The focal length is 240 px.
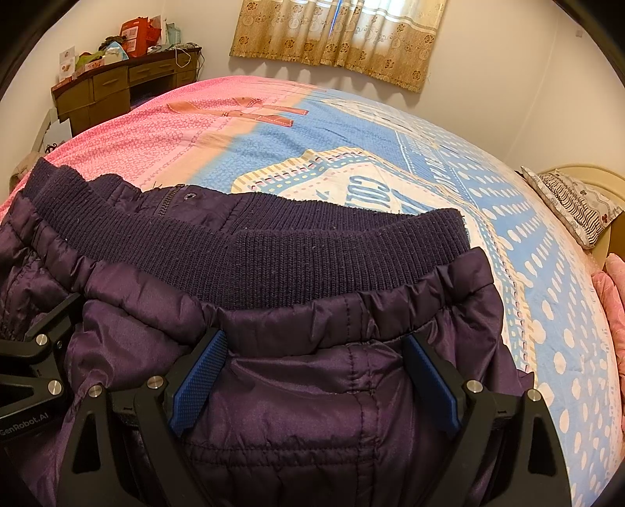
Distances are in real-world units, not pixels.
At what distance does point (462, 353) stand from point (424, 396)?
0.111 feet

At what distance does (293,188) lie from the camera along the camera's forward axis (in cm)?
23.2

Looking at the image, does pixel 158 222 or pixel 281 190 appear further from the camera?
pixel 281 190

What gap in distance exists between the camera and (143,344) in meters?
0.080

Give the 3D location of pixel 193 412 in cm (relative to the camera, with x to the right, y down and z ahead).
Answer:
(-4.1, 5.0, 6.4)

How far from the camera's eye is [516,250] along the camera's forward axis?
25.5 centimetres

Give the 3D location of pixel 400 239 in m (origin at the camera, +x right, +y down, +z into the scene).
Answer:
(0.043, -0.014, 0.114)

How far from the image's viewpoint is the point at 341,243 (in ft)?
0.365

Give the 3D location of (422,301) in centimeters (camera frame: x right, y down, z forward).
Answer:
(4.9, 1.5, 10.2)

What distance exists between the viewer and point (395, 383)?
0.089 m

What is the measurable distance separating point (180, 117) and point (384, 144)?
1.181ft

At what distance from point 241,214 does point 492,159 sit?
1124 millimetres

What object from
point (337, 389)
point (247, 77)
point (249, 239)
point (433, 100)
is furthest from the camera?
point (433, 100)

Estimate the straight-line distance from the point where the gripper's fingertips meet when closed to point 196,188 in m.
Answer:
0.134

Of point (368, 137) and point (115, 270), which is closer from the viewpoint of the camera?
point (115, 270)

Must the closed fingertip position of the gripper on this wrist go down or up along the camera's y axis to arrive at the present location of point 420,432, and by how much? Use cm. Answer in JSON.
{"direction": "down", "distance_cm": 2.7}

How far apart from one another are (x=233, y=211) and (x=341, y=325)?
96 mm

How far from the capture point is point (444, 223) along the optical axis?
11.4 cm

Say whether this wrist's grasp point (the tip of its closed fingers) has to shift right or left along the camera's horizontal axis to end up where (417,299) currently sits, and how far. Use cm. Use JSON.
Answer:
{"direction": "right", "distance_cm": 4.5}

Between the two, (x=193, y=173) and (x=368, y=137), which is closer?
(x=193, y=173)

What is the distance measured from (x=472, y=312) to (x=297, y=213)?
0.363 feet

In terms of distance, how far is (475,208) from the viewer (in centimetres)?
30.4

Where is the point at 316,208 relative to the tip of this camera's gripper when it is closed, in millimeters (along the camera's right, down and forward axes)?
(0, -73, 16)

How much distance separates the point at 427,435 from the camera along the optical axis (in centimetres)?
6.7

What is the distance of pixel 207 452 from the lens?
0.062m

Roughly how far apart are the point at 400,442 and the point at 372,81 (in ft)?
6.230

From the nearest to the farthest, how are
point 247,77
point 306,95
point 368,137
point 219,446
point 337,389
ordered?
point 219,446 → point 337,389 → point 368,137 → point 306,95 → point 247,77
